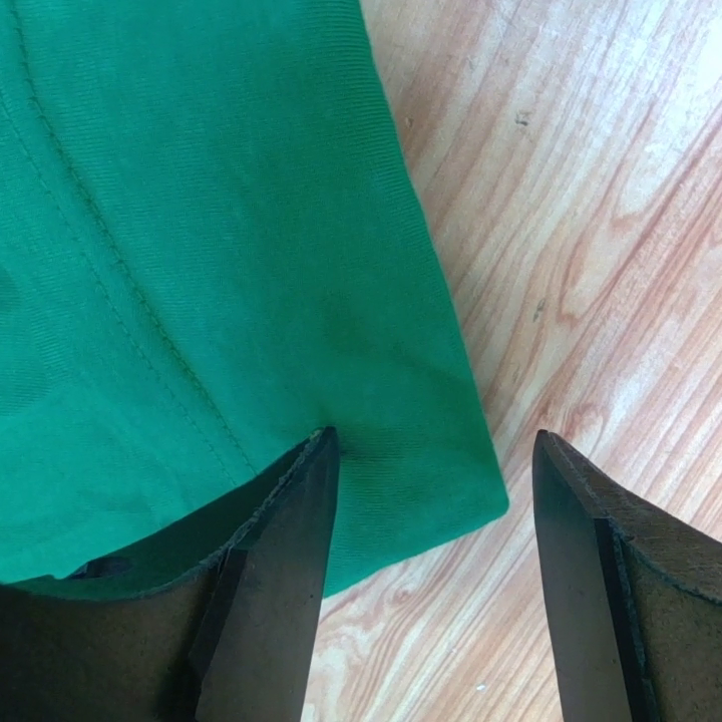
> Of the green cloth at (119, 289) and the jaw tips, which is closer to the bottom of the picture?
the jaw tips
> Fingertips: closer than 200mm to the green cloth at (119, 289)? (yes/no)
yes
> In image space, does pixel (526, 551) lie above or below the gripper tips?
below
